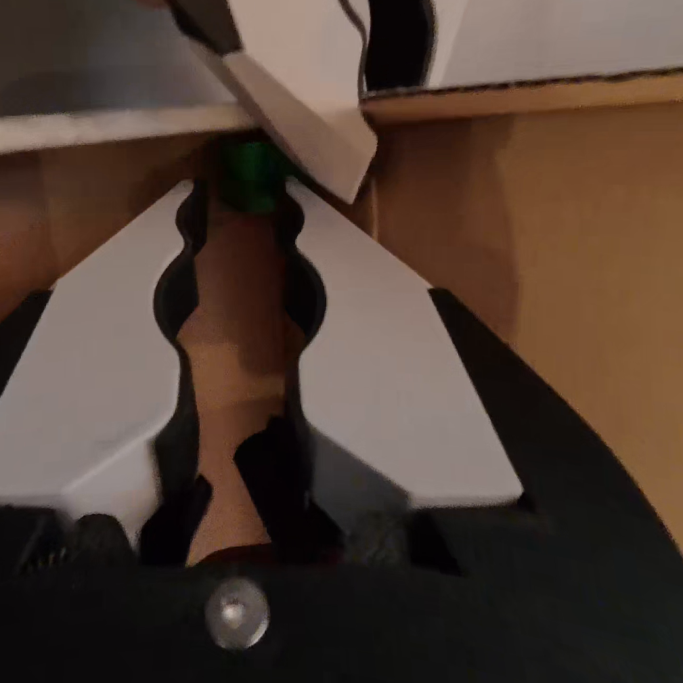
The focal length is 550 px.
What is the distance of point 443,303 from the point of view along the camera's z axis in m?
0.097

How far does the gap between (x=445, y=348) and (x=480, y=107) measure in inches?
1.78

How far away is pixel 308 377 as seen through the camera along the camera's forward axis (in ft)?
0.266

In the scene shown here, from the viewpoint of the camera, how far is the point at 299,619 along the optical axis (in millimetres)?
55

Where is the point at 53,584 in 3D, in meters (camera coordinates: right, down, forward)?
(-0.028, 0.022, 0.052)

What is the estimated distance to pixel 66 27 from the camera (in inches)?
4.78

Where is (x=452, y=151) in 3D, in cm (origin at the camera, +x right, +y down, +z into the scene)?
(2.3, -4.3, 12.0)

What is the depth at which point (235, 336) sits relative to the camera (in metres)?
0.179

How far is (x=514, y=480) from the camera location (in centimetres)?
7.4

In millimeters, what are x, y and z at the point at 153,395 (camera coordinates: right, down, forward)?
(-26, 7, 74)

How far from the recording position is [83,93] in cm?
12.9

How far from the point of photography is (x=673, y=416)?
0.125 m

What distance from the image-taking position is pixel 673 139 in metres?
0.103
